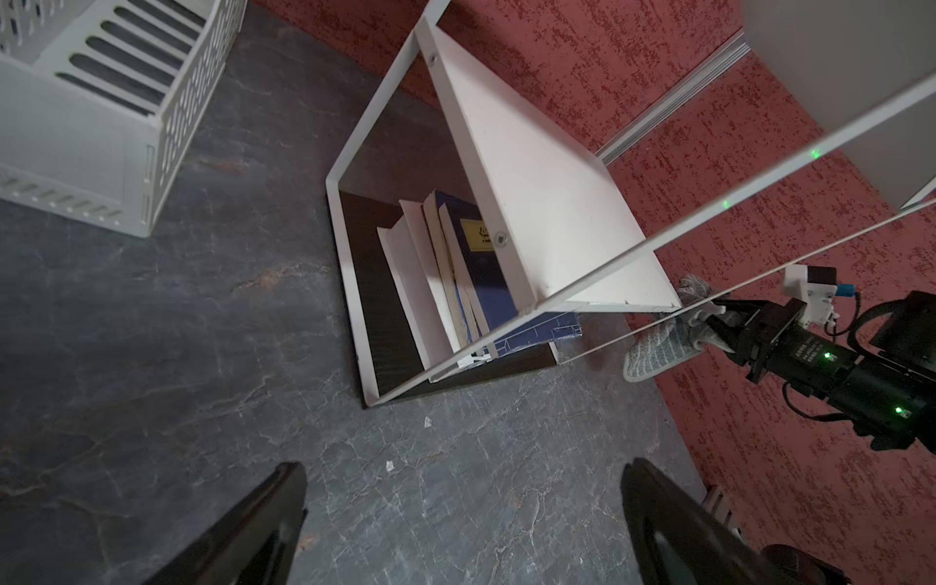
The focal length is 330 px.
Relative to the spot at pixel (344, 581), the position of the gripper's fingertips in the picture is higher.
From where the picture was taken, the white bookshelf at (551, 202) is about 22.3 centimetres away.
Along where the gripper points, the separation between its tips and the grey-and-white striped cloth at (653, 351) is 30.6 centimetres.
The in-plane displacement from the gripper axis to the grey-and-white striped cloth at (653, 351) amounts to 26.1 centimetres to the right and 18.7 centimetres down.
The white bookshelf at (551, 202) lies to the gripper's right.
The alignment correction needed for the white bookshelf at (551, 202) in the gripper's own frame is 5.9 centimetres to the right and 3.7 centimetres up.
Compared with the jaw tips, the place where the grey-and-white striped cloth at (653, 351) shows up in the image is higher.
